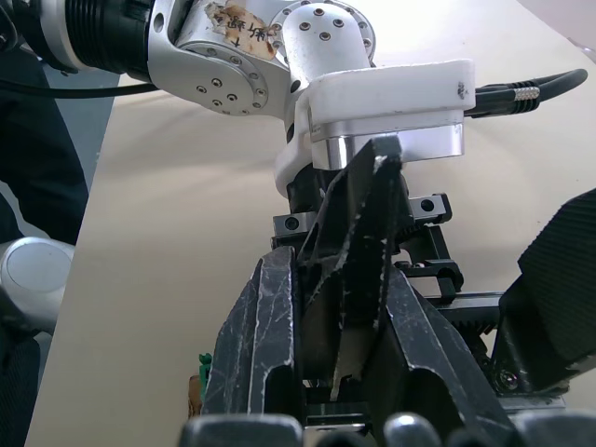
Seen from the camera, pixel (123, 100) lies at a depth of 29.0 centimetres.
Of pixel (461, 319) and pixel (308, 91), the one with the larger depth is pixel (461, 319).
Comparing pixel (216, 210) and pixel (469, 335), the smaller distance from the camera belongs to pixel (469, 335).
